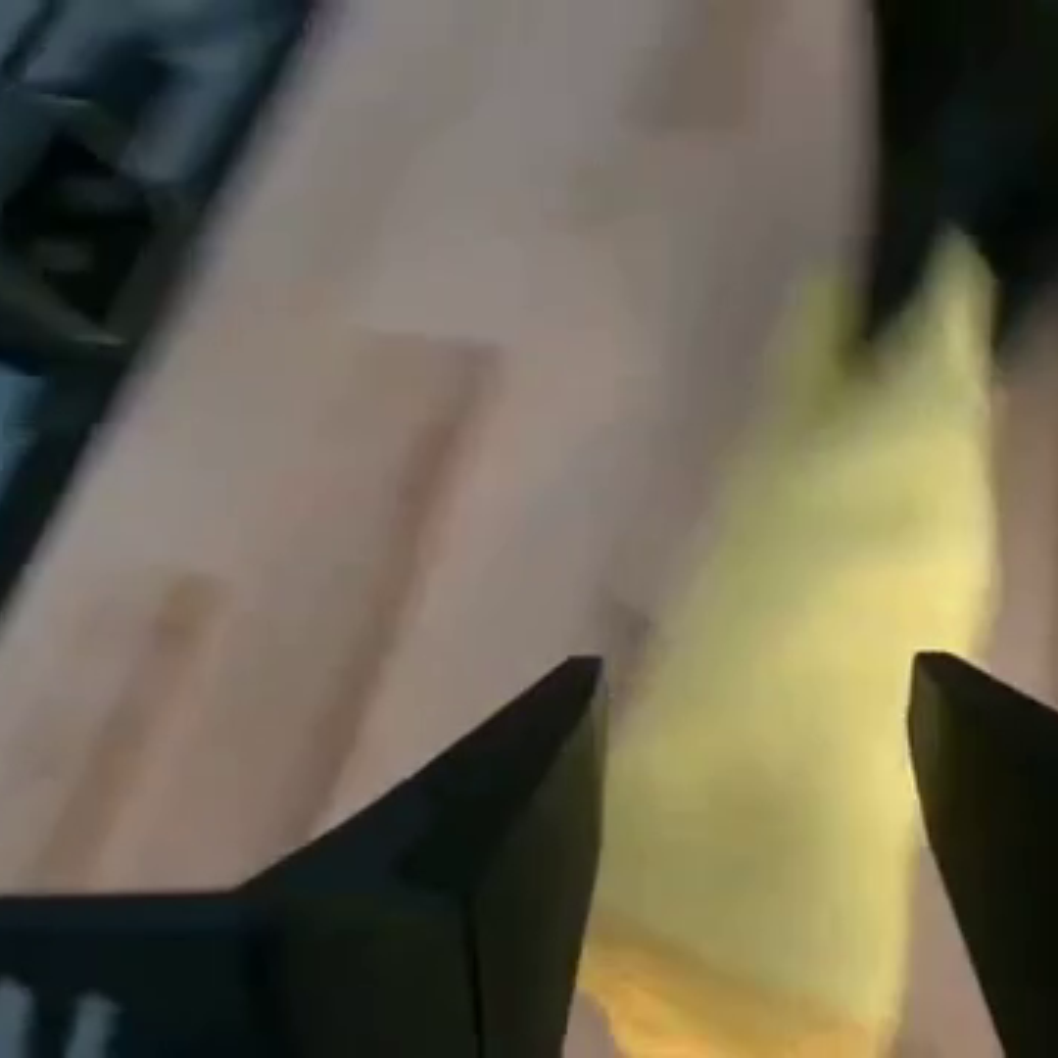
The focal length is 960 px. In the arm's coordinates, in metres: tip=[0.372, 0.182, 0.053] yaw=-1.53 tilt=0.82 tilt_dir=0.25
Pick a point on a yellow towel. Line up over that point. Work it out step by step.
Yellow towel: pixel (750, 924)
Going straight down, the gripper lands at: (806, 790)
Error right in the image ≈ -0.011 m
Error up in the image ≈ -0.022 m
Image right, in the arm's axes = (cos(yaw), sin(yaw)) = (cos(-1.53), sin(-1.53)) = (0.041, -0.999)
Image up, in the arm's axes = (-sin(yaw), cos(yaw)) = (0.999, 0.041)
Move = error right × image right + error up × image up = -0.011 × (0.041, -0.999) + (-0.022) × (0.999, 0.041) = (-0.022, 0.010) m
Target = tip + move = (0.372, 0.182) + (-0.022, 0.010) = (0.350, 0.192) m
Length of the move = √((-0.022)² + 0.010²) = 0.024 m
Lined up before moving (within 0.02 m)? 0.024 ≥ 0.02, so no
